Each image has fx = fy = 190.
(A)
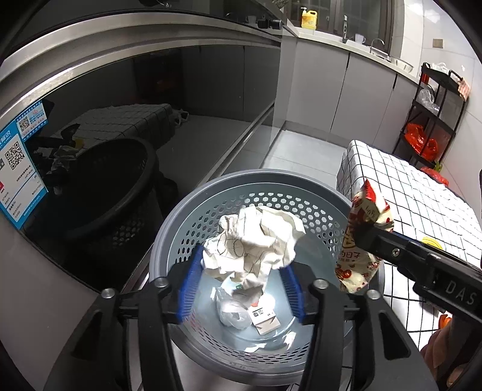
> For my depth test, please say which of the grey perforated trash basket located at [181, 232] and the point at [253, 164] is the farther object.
point at [253, 164]
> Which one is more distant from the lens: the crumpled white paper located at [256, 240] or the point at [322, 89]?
point at [322, 89]
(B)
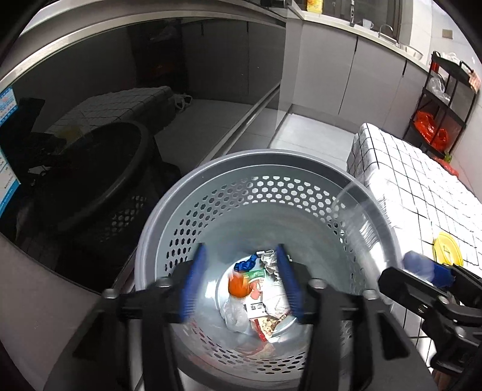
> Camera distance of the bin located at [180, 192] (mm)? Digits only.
195
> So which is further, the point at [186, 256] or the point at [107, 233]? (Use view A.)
point at [186, 256]
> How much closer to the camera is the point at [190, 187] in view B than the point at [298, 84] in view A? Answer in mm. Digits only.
850
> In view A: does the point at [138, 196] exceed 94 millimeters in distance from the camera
yes
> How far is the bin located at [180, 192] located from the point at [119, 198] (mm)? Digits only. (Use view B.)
74
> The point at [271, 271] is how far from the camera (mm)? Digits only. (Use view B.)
361
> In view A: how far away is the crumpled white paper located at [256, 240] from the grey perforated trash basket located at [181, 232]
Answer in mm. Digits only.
150
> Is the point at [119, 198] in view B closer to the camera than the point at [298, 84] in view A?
yes
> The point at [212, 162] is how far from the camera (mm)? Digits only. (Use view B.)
215
